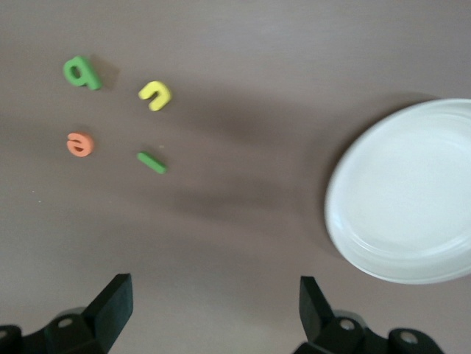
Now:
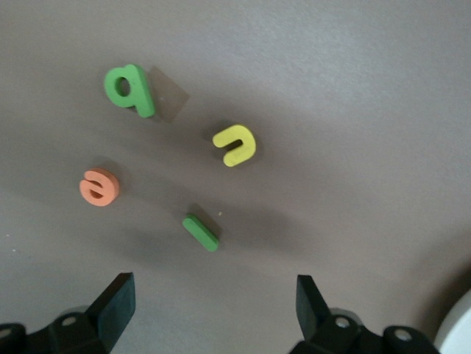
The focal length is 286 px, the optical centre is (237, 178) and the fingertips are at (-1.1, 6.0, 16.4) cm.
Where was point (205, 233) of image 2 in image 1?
[154, 161]
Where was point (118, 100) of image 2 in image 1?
[75, 82]
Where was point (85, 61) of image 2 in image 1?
[48, 60]
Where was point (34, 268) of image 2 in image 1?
[56, 212]
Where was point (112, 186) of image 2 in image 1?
[87, 141]
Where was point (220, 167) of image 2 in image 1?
[151, 113]
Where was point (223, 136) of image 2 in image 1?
[145, 91]
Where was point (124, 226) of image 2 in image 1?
[103, 168]
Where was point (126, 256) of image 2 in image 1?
[110, 190]
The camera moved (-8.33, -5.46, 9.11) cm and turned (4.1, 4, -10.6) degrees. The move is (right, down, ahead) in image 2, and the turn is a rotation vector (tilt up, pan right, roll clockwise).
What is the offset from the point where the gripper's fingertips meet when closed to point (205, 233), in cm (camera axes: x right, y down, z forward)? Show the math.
In image 1: (154, 161)
Lens distortion: small
Corrected for the turn = (154, 161) rotated by (-4.1, -4, 10.6) degrees = (135, 164)
Disparity in x = 135 - 205 = -70 px
Pixels from centre = 135 - 237 = -102 px
Depth = (focal length * move right - pixels from centre * move ahead) / disparity = (286 * (-8.33) - (-102) * 9.11) / (-70) = (-2382.38 - (-929.22)) / (-70) = -1453.16 / (-70) = 20.8 cm
Right of the camera = (x - centre x) * depth / focal length = (205 - 237) * 20.8 / 286 = -2.3 cm
Down from the camera = (y - centre y) * depth / focal length = (233 - 178) * 20.8 / 286 = 4.0 cm
Offset = (right, down, depth) - fingertips = (-2.3, 4.0, 20.8) - (-1.1, 6.0, 16.4) = (-1.2, -2.0, 4.4) cm
Would closing now pinch that exact spot? no
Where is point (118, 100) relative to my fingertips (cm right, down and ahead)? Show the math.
In image 1: (75, 82)
Lens distortion: small
Corrected for the turn = (75, 82) rotated by (-4.1, -4, 10.6) degrees = (71, 71)
Disparity in x = 71 - 118 = -47 px
Pixels from centre = 71 - 237 = -166 px
Depth = (focal length * move right - pixels from centre * move ahead) / disparity = (286 * (-8.33) - (-166) * 9.11) / (-47) = (-2382.38 - (-1512.26)) / (-47) = -870.12 / (-47) = 18.5 cm
Right of the camera = (x - centre x) * depth / focal length = (118 - 237) * 18.5 / 286 = -7.7 cm
Down from the camera = (y - centre y) * depth / focal length = (100 - 178) * 18.5 / 286 = -5.0 cm
Offset = (right, down, depth) - fingertips = (-7.7, -5.0, 18.5) - (-1.1, 6.0, 16.4) = (-6.6, -11.0, 2.1) cm
Would closing now pinch that exact spot? no
